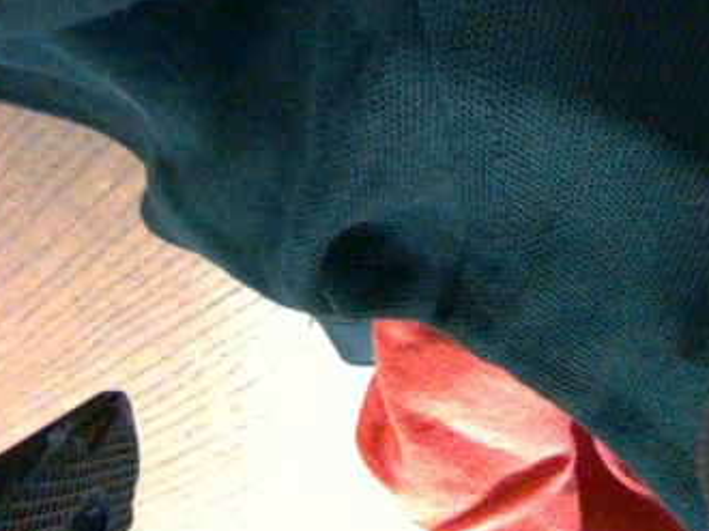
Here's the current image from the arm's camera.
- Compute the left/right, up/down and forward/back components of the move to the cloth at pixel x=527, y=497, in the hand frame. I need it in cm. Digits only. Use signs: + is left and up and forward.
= -2.1, -3.4, 2.2
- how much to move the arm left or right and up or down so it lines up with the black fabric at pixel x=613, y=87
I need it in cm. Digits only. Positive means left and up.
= -2.7, 4.5
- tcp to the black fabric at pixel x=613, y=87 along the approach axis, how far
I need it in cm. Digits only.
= 1.8
